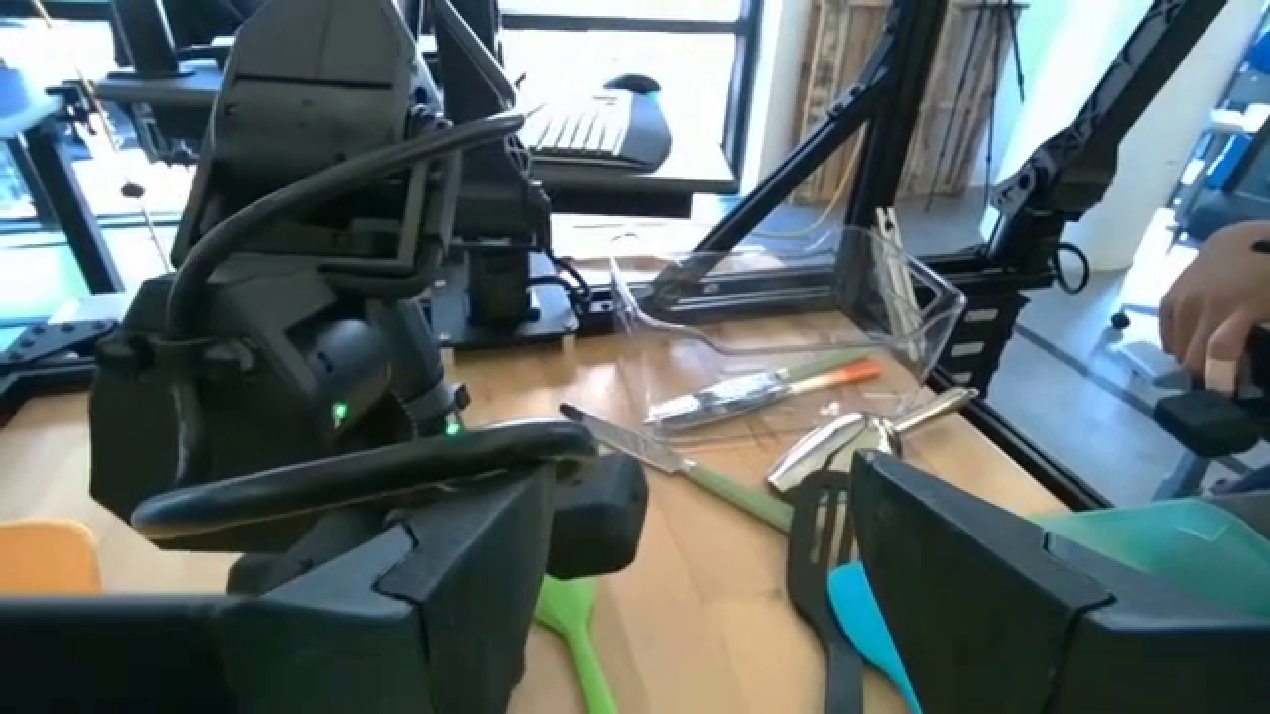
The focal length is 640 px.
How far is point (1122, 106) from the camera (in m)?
0.618
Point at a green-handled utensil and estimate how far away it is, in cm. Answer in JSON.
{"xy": [566, 595], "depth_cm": 35.9}
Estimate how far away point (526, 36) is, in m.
3.199
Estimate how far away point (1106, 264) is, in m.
2.946
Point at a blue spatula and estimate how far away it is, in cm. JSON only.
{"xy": [858, 613], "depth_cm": 34.9}
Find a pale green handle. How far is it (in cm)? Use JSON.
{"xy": [761, 504], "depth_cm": 42.4}
